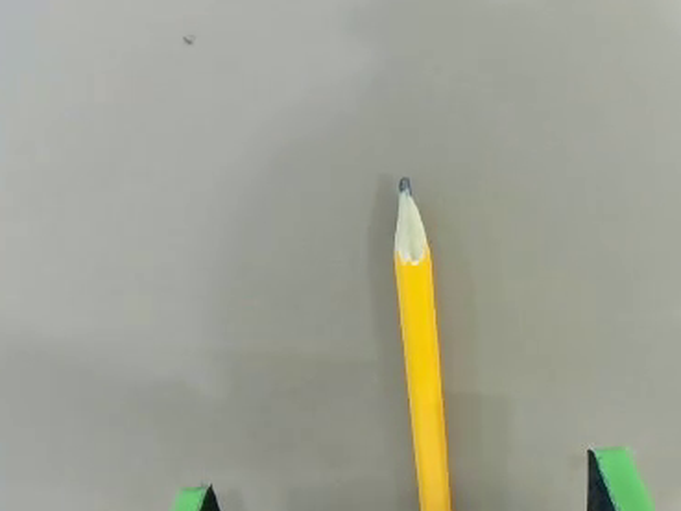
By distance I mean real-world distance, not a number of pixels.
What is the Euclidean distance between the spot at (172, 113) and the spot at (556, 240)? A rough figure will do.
9 centimetres
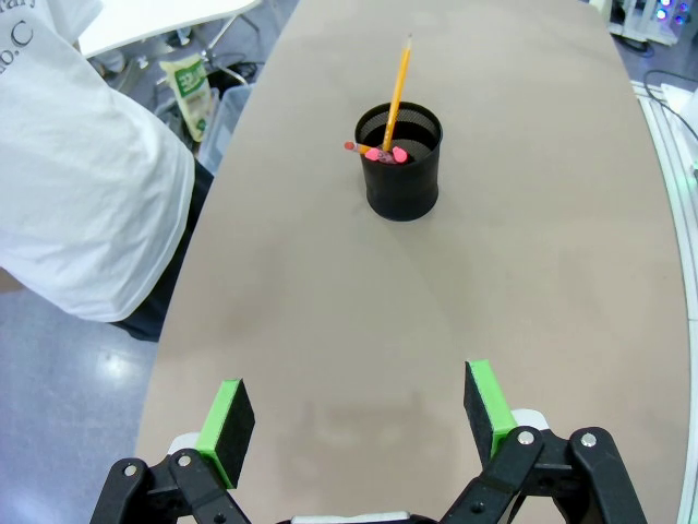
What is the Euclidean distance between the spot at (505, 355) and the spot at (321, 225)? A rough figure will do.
24 centimetres
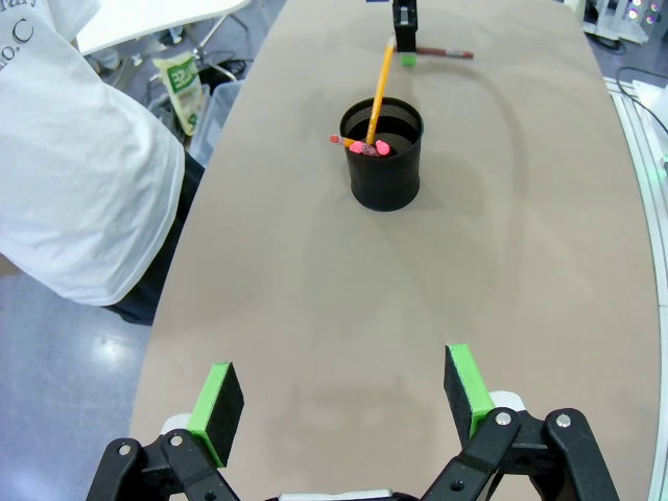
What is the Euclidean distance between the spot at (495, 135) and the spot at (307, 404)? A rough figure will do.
40 centimetres
